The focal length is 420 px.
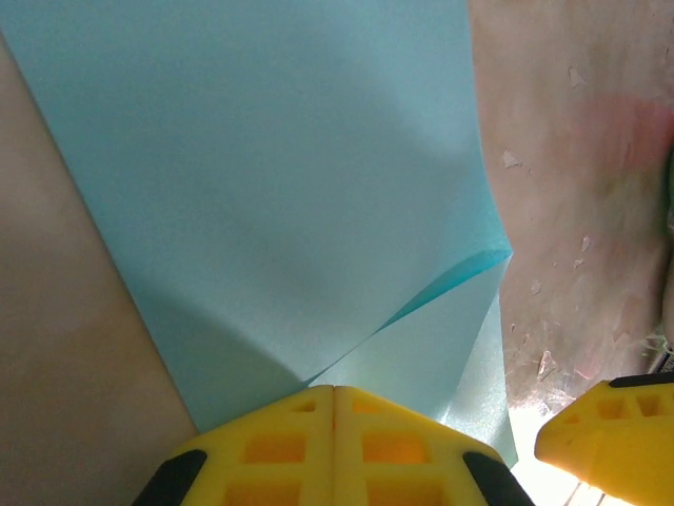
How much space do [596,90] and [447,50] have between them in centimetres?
10.1

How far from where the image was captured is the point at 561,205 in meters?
0.161

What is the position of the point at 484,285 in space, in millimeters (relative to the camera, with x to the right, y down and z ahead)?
(50, 9, 132)

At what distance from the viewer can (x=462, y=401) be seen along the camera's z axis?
13.6 centimetres

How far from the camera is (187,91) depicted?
0.065 metres

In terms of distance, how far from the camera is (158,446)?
71 mm

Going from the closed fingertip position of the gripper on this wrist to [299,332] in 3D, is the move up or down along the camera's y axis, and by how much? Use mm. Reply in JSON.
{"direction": "up", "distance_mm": 18}

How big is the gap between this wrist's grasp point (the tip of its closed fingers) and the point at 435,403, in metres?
0.046

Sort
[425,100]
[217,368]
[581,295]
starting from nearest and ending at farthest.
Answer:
[217,368] < [425,100] < [581,295]

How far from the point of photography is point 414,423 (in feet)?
0.240

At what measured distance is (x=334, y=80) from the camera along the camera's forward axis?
0.082 meters

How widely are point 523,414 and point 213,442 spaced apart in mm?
148

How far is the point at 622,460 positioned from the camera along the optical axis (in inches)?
5.73

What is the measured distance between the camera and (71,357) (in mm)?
60

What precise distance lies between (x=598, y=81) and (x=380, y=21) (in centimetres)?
12.6

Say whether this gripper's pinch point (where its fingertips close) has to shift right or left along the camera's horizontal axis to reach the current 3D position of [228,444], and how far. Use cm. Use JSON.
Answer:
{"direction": "left", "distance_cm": 1.7}

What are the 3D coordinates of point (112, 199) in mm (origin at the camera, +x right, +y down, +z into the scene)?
(-32, -8, 61)

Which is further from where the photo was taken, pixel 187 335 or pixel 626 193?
pixel 626 193

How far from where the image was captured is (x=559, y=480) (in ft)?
0.704

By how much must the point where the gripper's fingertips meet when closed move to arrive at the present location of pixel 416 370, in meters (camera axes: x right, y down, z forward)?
(0.023, -0.002, 0.022)

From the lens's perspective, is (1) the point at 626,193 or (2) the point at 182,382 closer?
(2) the point at 182,382

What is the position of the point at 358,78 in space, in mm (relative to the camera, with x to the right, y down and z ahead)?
(6, -37, 86)

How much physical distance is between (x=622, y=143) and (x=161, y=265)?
216mm

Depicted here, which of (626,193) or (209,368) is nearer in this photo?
(209,368)

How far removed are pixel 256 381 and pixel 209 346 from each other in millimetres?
14

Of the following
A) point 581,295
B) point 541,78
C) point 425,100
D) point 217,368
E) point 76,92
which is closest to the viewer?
point 76,92

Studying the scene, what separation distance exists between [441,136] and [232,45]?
60 mm
